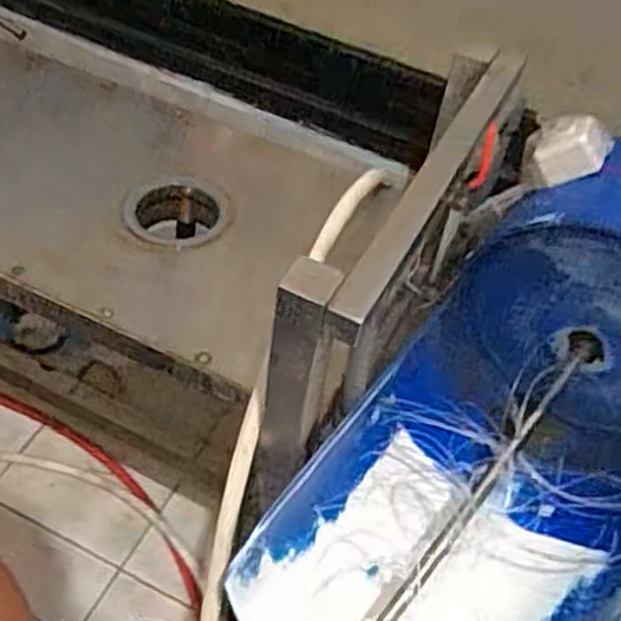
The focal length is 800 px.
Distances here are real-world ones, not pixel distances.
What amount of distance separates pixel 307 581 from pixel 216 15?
0.752 m

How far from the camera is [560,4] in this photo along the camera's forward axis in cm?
116.3

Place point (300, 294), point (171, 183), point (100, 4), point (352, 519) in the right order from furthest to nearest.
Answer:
point (100, 4) → point (171, 183) → point (352, 519) → point (300, 294)

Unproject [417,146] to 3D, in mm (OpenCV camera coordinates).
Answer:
(145, -222, 1098)

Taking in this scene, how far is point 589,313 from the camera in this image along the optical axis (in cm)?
82.8

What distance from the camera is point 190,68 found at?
3.817ft

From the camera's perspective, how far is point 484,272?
87.4 centimetres

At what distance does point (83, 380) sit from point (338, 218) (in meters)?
0.889

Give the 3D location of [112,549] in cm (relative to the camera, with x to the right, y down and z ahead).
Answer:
(-34.8, 42.2, 139.3)

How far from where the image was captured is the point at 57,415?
1492 mm

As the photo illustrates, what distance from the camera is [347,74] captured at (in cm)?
107.5

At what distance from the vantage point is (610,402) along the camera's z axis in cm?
88.9

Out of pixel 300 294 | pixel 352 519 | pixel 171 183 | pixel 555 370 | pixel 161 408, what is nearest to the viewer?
pixel 300 294

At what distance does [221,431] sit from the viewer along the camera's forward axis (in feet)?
5.025

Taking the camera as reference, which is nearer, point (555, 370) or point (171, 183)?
point (555, 370)

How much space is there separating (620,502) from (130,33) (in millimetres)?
897

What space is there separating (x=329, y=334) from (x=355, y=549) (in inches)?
11.48

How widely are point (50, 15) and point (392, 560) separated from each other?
0.909 metres

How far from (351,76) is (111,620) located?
948mm

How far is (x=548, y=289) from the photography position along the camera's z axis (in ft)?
2.749

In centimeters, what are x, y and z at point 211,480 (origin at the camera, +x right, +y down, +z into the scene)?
(-18.3, 31.4, 146.7)

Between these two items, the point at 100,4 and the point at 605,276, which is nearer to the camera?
the point at 605,276

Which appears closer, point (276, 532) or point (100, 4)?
point (276, 532)
